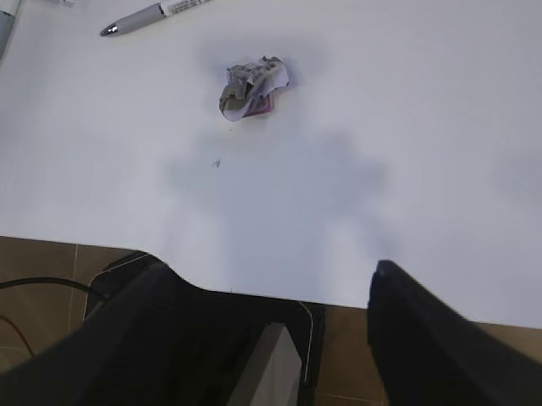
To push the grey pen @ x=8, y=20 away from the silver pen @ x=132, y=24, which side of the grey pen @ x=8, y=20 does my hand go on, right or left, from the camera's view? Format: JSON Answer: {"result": "right"}
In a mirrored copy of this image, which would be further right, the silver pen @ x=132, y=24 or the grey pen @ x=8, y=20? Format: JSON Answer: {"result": "the grey pen"}
